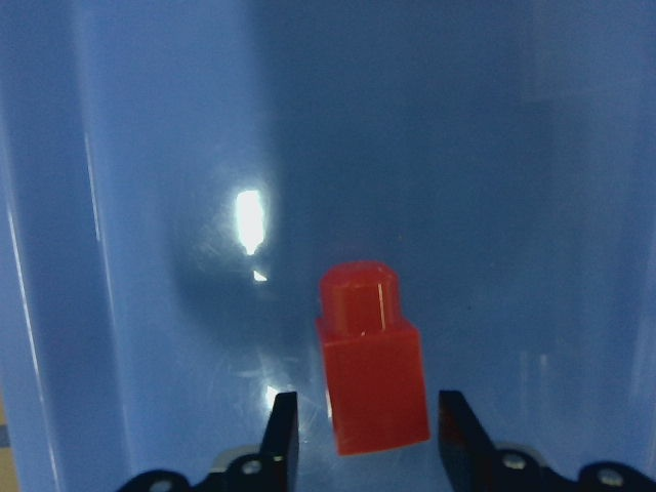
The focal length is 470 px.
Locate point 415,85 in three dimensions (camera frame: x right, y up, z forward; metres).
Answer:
(0.030, 0.058, 0.172)

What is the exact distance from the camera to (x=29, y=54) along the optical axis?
15.0cm

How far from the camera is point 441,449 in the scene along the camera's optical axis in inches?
6.12

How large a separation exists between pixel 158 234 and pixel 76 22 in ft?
0.252

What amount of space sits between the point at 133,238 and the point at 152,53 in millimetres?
66

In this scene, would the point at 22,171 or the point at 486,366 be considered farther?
the point at 486,366

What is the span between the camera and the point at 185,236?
17.9 centimetres

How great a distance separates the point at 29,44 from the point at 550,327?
0.214 m

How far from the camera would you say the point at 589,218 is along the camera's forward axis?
18.5 centimetres

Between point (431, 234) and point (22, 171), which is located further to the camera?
point (431, 234)

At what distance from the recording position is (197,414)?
0.643 feet

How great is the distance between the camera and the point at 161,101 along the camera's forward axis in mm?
168

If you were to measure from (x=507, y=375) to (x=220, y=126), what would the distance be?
15.2cm

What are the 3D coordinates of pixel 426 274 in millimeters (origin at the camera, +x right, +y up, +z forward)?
(37, -11, 187)

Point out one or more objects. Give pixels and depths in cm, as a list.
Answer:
- red block [372, 370]: 15.8 cm
- blue tray [154, 154]: 17.2 cm

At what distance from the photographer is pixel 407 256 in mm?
185

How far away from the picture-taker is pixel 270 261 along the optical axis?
0.602ft
